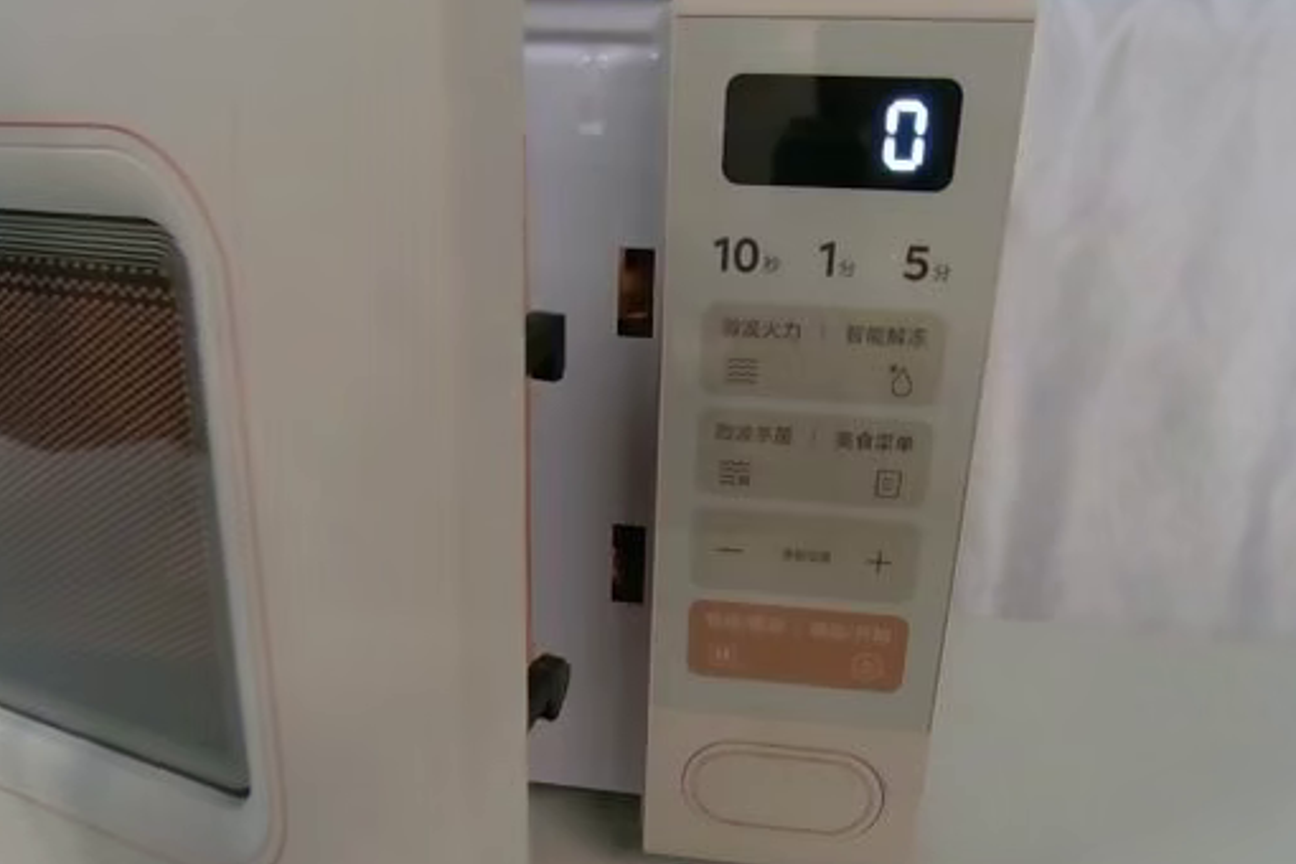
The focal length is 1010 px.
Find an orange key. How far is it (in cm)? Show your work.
Pixel: (801, 646)
Opposite edges: (689, 635), (902, 655)
Size in pixels = sqrt((902 - 689)^2 + (655 - 635)^2) = 214 px
Real size ≈ 5.7 cm
Distance = focal length * real size / size in pixels = 1010 * 5.7 / 214 = 26.9 cm
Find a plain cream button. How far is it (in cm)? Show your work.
Pixel: (789, 794)
Opposite edges: (682, 778), (882, 798)
Size in pixels = sqrt((882 - 682)^2 + (798 - 778)^2) = 201 px
Real size ≈ 5.7 cm
Distance = focal length * real size / size in pixels = 1010 * 5.7 / 201 = 28.6 cm
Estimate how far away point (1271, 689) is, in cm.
44.4
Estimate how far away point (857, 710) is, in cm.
27.6
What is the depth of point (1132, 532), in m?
0.573
